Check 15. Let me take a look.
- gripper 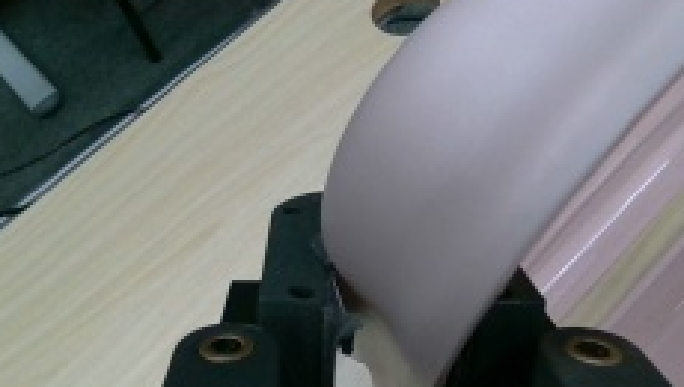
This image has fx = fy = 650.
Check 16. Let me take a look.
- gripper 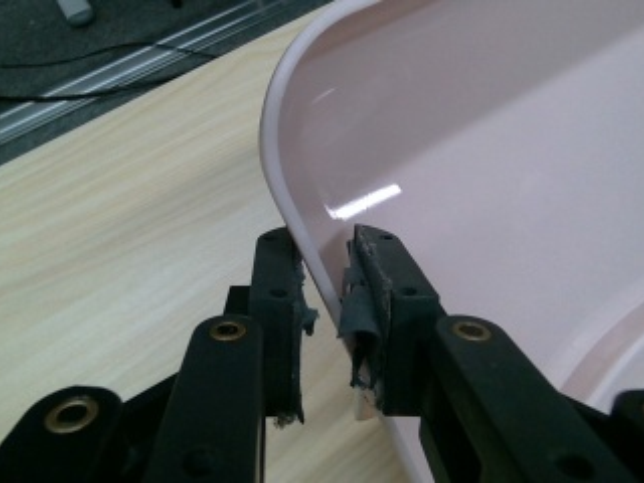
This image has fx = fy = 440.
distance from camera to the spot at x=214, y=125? 31.1 cm.
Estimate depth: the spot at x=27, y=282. 26.3 cm.
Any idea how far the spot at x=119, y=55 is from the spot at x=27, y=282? 101.8 cm.
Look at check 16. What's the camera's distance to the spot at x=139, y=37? 110.5 cm.
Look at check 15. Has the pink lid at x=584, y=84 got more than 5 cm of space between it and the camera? Yes.
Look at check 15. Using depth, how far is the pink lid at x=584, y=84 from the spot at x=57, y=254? 40.1 cm.
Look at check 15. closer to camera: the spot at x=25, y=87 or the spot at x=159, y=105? The spot at x=159, y=105.
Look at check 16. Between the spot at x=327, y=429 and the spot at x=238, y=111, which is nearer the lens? The spot at x=327, y=429.
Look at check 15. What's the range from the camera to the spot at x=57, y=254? 40.7 cm.
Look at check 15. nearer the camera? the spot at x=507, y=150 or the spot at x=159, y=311 The spot at x=507, y=150.
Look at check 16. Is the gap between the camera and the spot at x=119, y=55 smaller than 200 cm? Yes.
